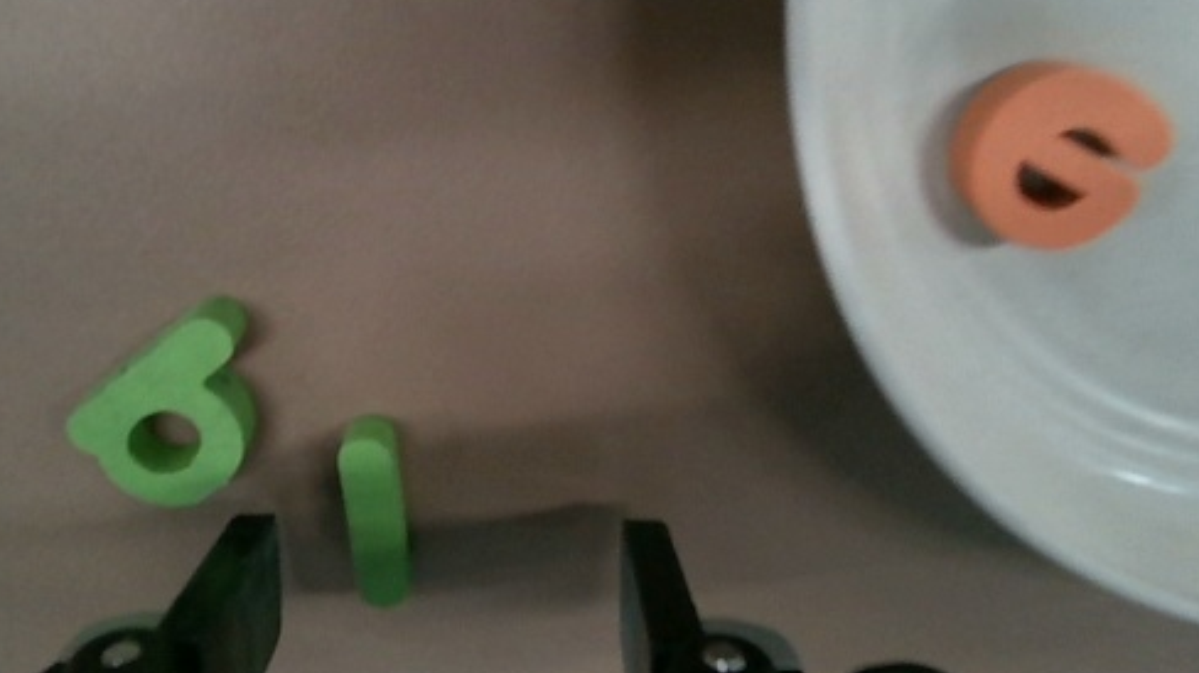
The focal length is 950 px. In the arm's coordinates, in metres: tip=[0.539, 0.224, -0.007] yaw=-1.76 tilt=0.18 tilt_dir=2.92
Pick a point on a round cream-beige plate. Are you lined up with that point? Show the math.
Round cream-beige plate: at (905, 369)
Going straight down, the gripper lands at: (454, 568)
Error right in the picture ≈ 0.061 m
Error up in the picture ≈ 0.050 m
Picture right, in the arm's axes = (cos(yaw), sin(yaw)) = (cos(-1.76), sin(-1.76)) = (-0.188, -0.982)
Picture up, in the arm's axes = (-sin(yaw), cos(yaw)) = (0.982, -0.188)
Move = error right × picture right + error up × picture up = 0.061 × (-0.188, -0.982) + 0.050 × (0.982, -0.188) = (0.038, -0.069) m
Target = tip + move = (0.539, 0.224) + (0.038, -0.069) = (0.577, 0.155) m
Length of the move = √(0.038² + (-0.069)²) = 0.079 m
Lined up (within 0.02 m)? 0.079 ≥ 0.02, so no
